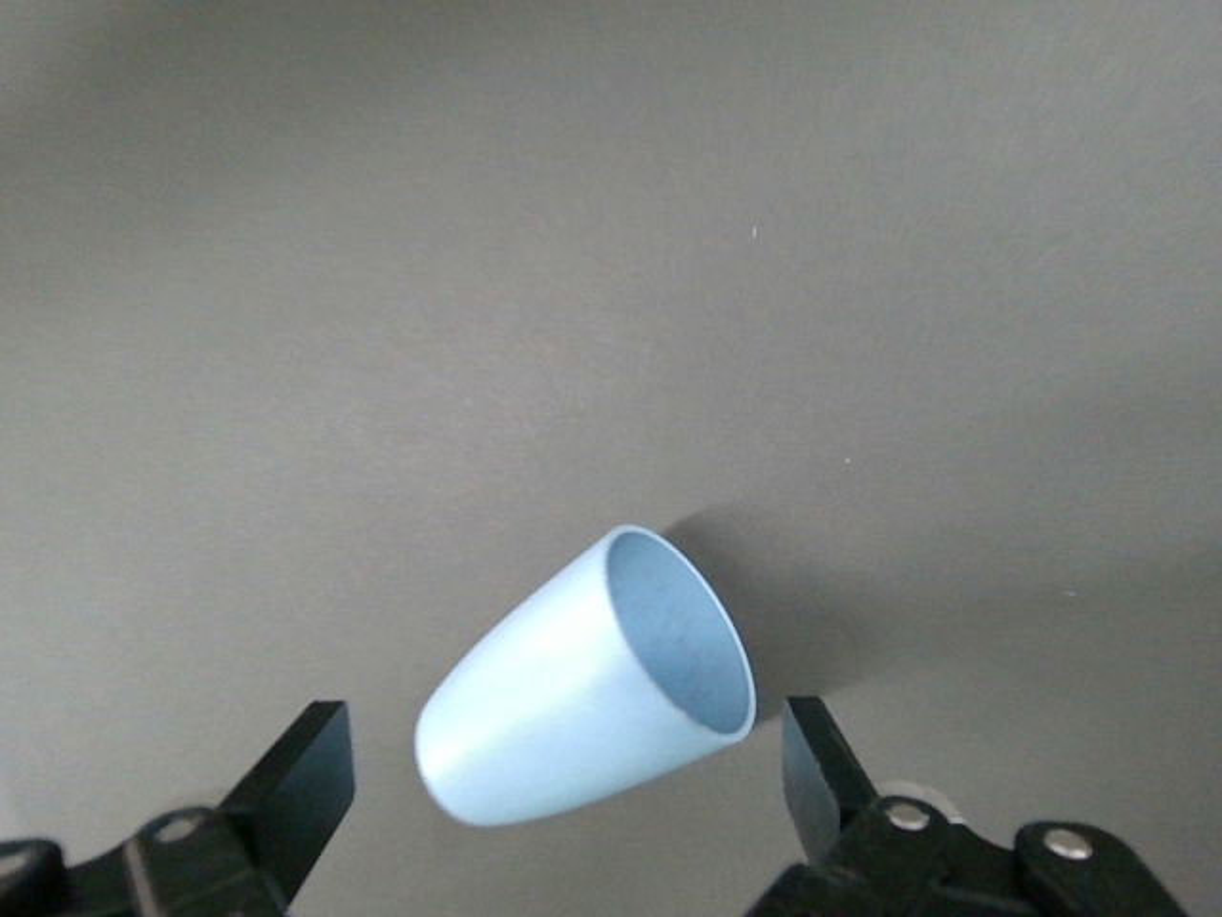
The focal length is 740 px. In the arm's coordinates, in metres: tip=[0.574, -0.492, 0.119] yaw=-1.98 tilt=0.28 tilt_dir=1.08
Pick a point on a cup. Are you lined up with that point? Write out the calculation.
Cup: pixel (573, 709)
Spot straight below the gripper: (615, 689)
Error right in the image ~ -0.013 m
Error up in the image ~ -0.008 m
Image right, in the arm's axes = (cos(yaw), sin(yaw)) = (cos(-1.98), sin(-1.98)) = (-0.398, -0.917)
Image up, in the arm's axes = (-sin(yaw), cos(yaw)) = (0.917, -0.398)
Move = error right * image right + error up * image up = -0.013 * (-0.398, -0.917) + (-0.008) * (0.917, -0.398) = (-0.002, 0.015) m
New position = tip + move = (0.574, -0.492) + (-0.002, 0.015) = (0.572, -0.477) m
Length of the move = sqrt((-0.002)**2 + 0.015**2) = 0.015 m
Lined up (within 0.02 m)? 0.015 < 0.02, so yes
